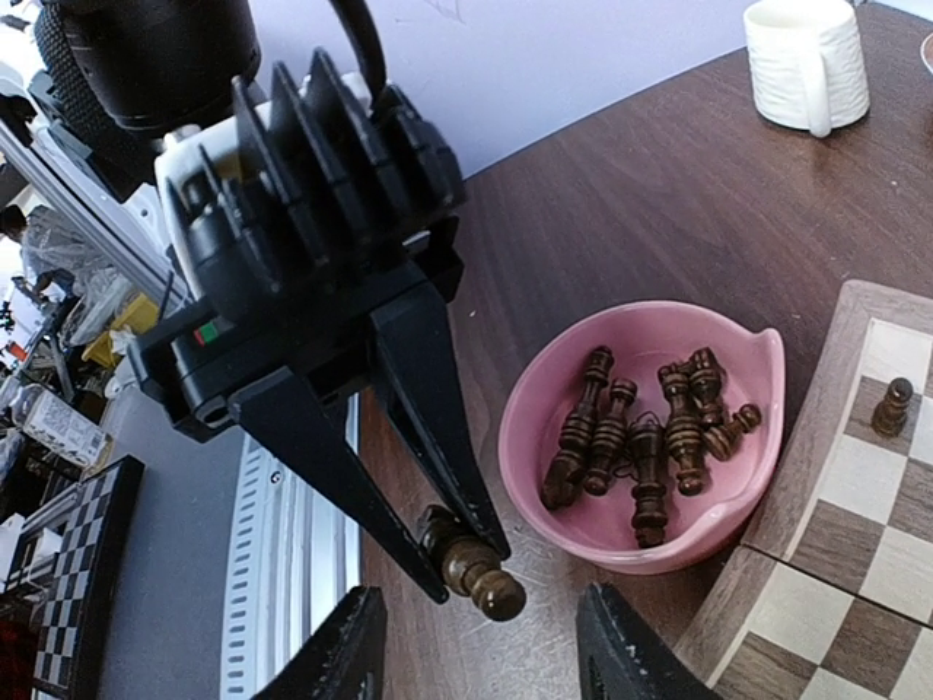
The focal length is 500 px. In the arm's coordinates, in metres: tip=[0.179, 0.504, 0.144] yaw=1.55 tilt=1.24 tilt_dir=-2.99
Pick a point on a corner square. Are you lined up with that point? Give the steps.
Corner square: pixel (863, 473)
Where the gripper would land if lowered straight down: (510, 624)
Offset right in the image: about 0.115 m
Offset up in the image: about 0.040 m
Image right, in the arm's axes = (cos(yaw), sin(yaw)) = (cos(1.55), sin(1.55)) = (0.021, 1.000)
Image up, in the arm's axes = (-sin(yaw), cos(yaw)) = (-1.000, 0.021)
Move = offset right * image right + offset up * image up = 0.115 * (0.021, 1.000) + 0.040 * (-1.000, 0.021) = (-0.038, 0.116) m
Goal = tip + move = (0.179, 0.504) + (-0.038, 0.116) = (0.141, 0.620) m
Length of the move = sqrt((-0.038)^2 + 0.116^2) = 0.122 m
Lined up (within 0.02 m)? 0.122 >= 0.02, so no
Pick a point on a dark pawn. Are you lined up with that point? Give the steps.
Dark pawn: pixel (468, 565)
Where the gripper would land if lowered straight down: (510, 624)
Offset right in the image: about -0.012 m
Offset up in the image: about 0.018 m
Image right, in the arm's axes = (cos(yaw), sin(yaw)) = (cos(1.55), sin(1.55)) = (0.021, 1.000)
Image up, in the arm's axes = (-sin(yaw), cos(yaw)) = (-1.000, 0.021)
Move = offset right * image right + offset up * image up = -0.012 * (0.021, 1.000) + 0.018 * (-1.000, 0.021) = (-0.018, -0.012) m
Goal = tip + move = (0.179, 0.504) + (-0.018, -0.012) = (0.161, 0.492) m
Length of the move = sqrt((-0.018)^2 + (-0.012)^2) = 0.022 m
Lined up (within 0.02 m)? 0.022 >= 0.02, so no
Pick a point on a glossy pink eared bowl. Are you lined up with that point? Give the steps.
Glossy pink eared bowl: pixel (649, 334)
Where the gripper would land if lowered straight down: (510, 624)
Offset right in the image: about 0.049 m
Offset up in the image: about 0.147 m
Image right, in the arm's axes = (cos(yaw), sin(yaw)) = (cos(1.55), sin(1.55)) = (0.021, 1.000)
Image up, in the arm's axes = (-sin(yaw), cos(yaw)) = (-1.000, 0.021)
Move = offset right * image right + offset up * image up = 0.049 * (0.021, 1.000) + 0.147 * (-1.000, 0.021) = (-0.146, 0.052) m
Goal = tip + move = (0.179, 0.504) + (-0.146, 0.052) = (0.033, 0.556) m
Length of the move = sqrt((-0.146)^2 + 0.052^2) = 0.155 m
Lined up (within 0.02 m)? 0.155 >= 0.02, so no
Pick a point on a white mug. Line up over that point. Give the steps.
White mug: pixel (805, 43)
Where the gripper would land if lowered straight down: (510, 624)
Offset right in the image: about 0.241 m
Offset up in the image: about 0.291 m
Image right, in the arm's axes = (cos(yaw), sin(yaw)) = (cos(1.55), sin(1.55)) = (0.021, 1.000)
Image up, in the arm's axes = (-sin(yaw), cos(yaw)) = (-1.000, 0.021)
Move = offset right * image right + offset up * image up = 0.241 * (0.021, 1.000) + 0.291 * (-1.000, 0.021) = (-0.286, 0.247) m
Goal = tip + move = (0.179, 0.504) + (-0.286, 0.247) = (-0.107, 0.751) m
Length of the move = sqrt((-0.286)^2 + 0.247^2) = 0.378 m
Lined up to begin with (within 0.02 m)? 0.378 >= 0.02, so no
